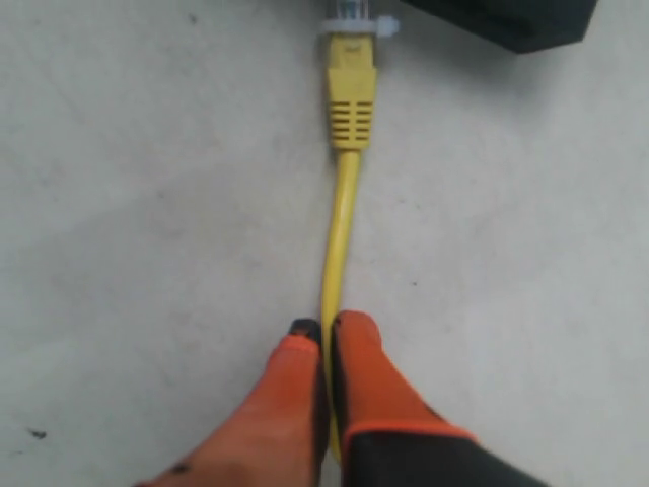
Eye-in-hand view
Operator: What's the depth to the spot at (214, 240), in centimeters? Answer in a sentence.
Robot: From the lens, the spot at (214, 240) is about 13.0 centimeters away.
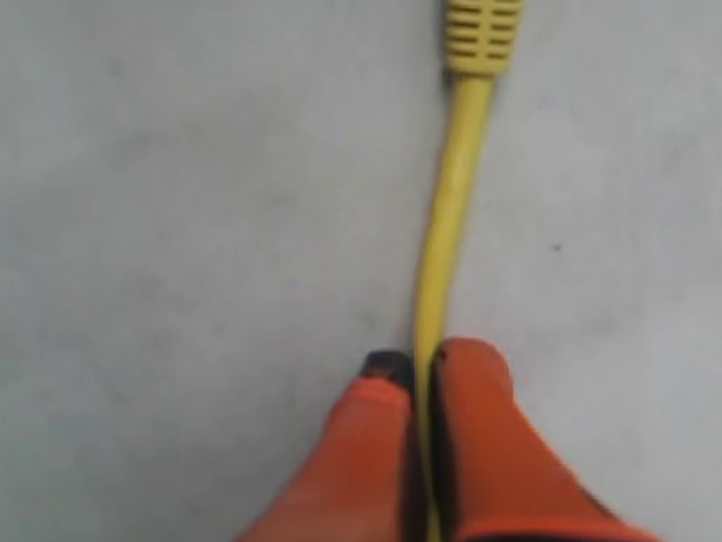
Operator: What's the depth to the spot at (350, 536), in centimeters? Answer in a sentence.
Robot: From the lens, the spot at (350, 536) is about 7.4 centimeters away.
